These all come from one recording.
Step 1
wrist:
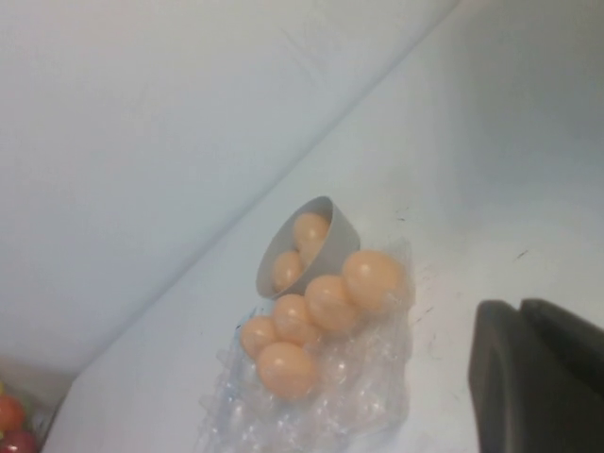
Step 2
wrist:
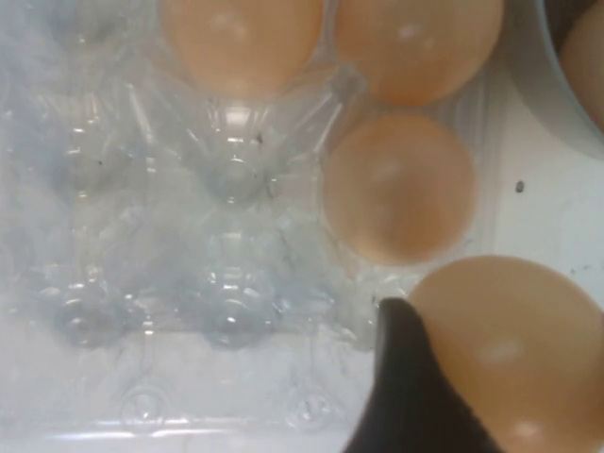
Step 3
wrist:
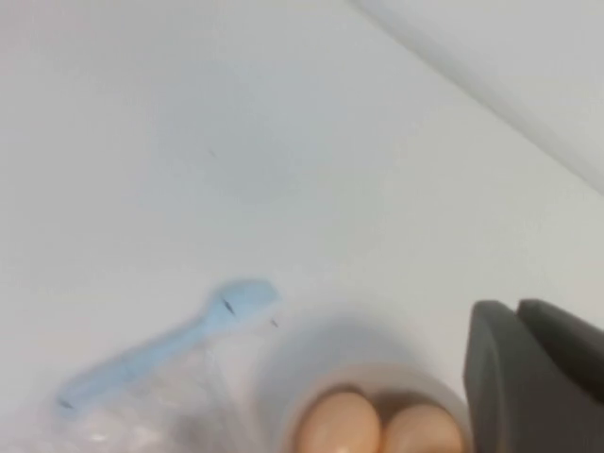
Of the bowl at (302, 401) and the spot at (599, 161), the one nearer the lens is the bowl at (302, 401).
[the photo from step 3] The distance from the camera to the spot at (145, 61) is 0.522 meters.
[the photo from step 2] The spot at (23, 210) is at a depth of 0.196 meters.
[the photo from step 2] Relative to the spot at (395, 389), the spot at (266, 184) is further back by 0.121 meters.
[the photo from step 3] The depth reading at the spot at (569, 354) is 0.092 meters.
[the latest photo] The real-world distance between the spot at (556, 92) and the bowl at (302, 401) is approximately 0.309 meters.
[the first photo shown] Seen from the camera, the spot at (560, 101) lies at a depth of 0.423 meters.
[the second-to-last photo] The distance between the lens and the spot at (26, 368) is 0.200 meters.
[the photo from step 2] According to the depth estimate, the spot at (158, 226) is 0.200 meters from the camera.
